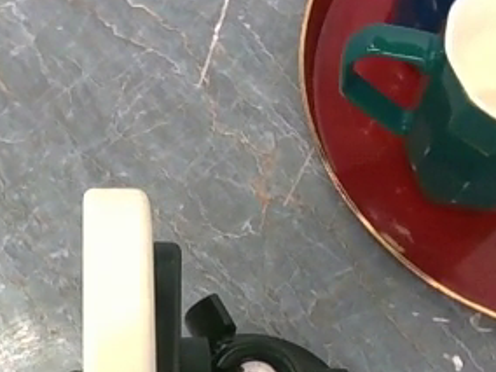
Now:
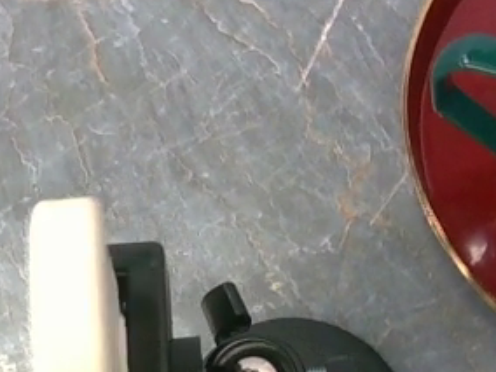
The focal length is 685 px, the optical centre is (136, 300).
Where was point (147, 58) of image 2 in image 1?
[47, 65]
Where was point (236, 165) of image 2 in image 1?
[151, 161]
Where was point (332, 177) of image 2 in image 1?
[243, 165]
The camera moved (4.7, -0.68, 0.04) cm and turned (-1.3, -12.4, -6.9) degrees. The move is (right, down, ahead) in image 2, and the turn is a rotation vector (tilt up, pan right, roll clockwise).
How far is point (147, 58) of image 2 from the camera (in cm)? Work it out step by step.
In image 1: (47, 65)
Lens distortion: small
Corrected for the turn = (47, 65) rotated by (1.3, 12.4, 6.9) degrees = (226, 47)
Disparity in x = 226 - 147 = 79 px
Pixels from centre = 226 - 136 = 90 px
Depth = (focal length * move right - pixels from centre * move ahead) / disparity = (685 * 4.7 - 90 * 0.04) / 79 = (3219.5 - 3.6) / 79 = 3215.9 / 79 = 40.7 cm
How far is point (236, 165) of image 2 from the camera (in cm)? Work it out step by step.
In image 1: (151, 161)
Lens distortion: small
Corrected for the turn = (151, 161) rotated by (1.3, 12.4, 6.9) degrees = (321, 152)
Disparity in x = 321 - 236 = 85 px
Pixels from centre = 321 - 136 = 185 px
Depth = (focal length * move right - pixels from centre * move ahead) / disparity = (685 * 4.7 - 185 * 0.04) / 85 = (3219.5 - 7.4) / 85 = 3212.1 / 85 = 37.8 cm
